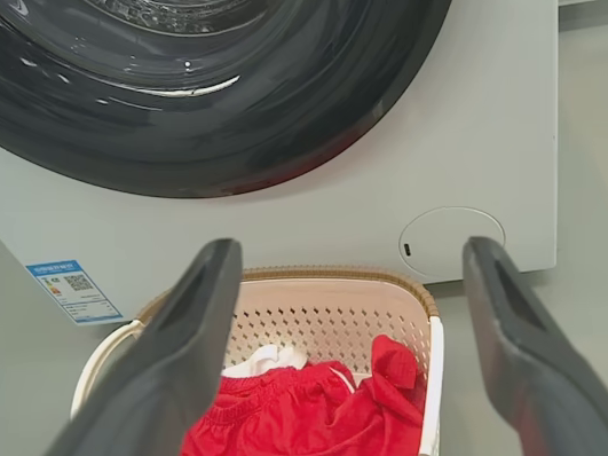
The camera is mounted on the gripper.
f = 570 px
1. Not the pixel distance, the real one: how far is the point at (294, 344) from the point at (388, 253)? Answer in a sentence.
It's about 13.6 cm.
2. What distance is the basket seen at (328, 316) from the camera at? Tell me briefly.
Approximately 54.7 cm.
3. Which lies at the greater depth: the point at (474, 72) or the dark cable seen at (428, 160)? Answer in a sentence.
No dark cable in view, so I can't say.
